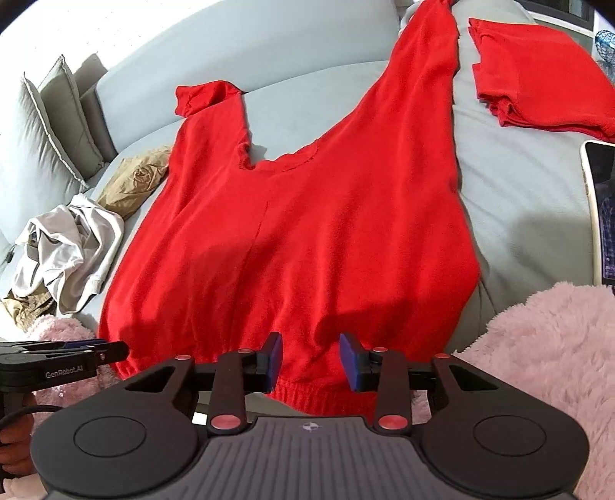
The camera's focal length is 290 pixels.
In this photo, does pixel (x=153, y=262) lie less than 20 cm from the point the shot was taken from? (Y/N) N.
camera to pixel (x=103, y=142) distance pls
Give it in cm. Looks like 67.5 cm.
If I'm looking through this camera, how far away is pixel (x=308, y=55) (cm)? Roughly 49.5 cm from the viewpoint.
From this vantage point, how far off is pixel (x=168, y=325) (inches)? Approximately 9.6 in.
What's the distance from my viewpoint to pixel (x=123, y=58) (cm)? It's about 56.8 cm away.
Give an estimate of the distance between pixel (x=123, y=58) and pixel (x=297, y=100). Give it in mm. I'd say 691 mm.
